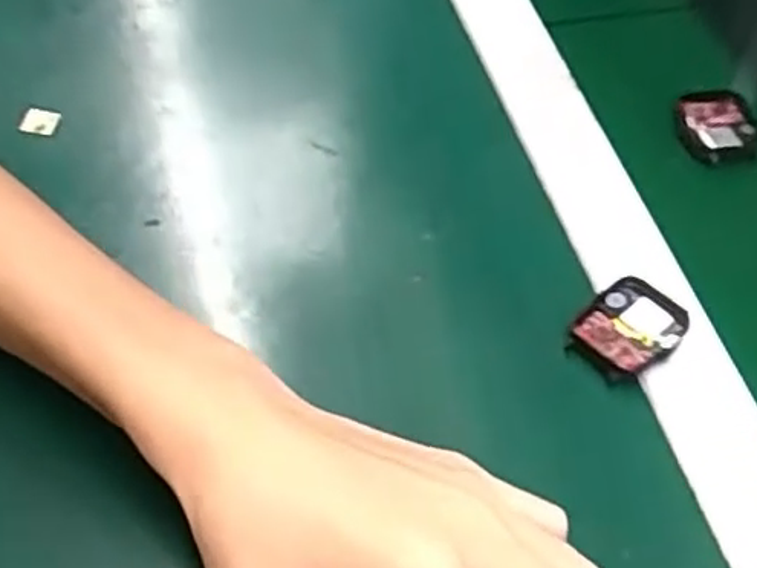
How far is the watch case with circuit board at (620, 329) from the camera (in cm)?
37.2
